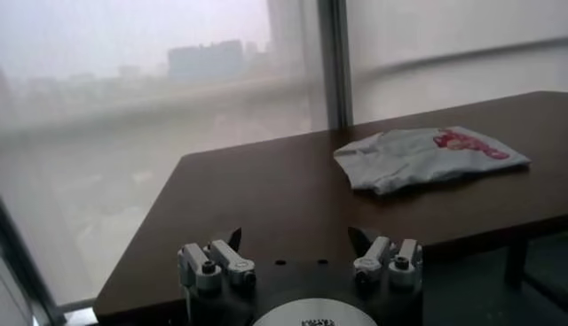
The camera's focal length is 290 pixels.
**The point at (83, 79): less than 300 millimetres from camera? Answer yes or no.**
No

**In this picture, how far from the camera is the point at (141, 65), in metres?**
0.833 metres

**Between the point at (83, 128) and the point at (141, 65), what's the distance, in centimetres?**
24.6 centimetres

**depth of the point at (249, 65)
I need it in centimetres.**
88.6 centimetres

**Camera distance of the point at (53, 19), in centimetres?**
76.8 centimetres

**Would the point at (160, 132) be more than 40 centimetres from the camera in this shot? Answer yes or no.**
Yes

